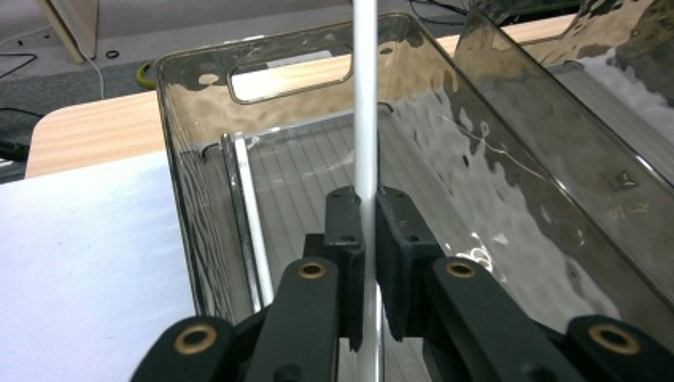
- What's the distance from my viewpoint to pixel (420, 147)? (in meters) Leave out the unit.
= 0.245
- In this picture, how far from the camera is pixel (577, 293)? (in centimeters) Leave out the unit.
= 15.2
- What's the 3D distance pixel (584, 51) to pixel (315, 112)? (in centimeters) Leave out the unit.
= 25.9
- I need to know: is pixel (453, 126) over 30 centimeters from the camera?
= No
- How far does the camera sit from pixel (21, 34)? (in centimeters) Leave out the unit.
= 141.3
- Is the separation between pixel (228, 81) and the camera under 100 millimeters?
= No
